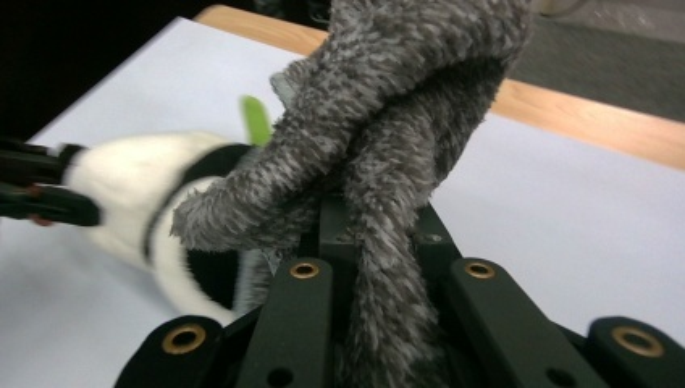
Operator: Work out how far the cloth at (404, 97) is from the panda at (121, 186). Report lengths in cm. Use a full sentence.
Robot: Between the cloth at (404, 97) and the panda at (121, 186), the distance is 22.9 cm.
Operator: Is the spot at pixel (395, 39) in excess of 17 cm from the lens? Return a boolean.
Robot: false
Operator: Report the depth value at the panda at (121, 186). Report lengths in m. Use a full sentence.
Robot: Looking through the camera, the panda at (121, 186) is about 0.244 m away.
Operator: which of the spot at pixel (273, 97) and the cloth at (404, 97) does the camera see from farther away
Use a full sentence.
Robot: Of the spot at pixel (273, 97) and the cloth at (404, 97), the one with the larger depth is the spot at pixel (273, 97).
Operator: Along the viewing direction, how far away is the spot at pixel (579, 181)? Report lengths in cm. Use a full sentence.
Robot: From where the picture was taken, the spot at pixel (579, 181) is about 30.2 cm away.
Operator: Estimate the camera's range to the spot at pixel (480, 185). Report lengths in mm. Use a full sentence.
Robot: The distance from the camera to the spot at pixel (480, 185) is 320 mm.
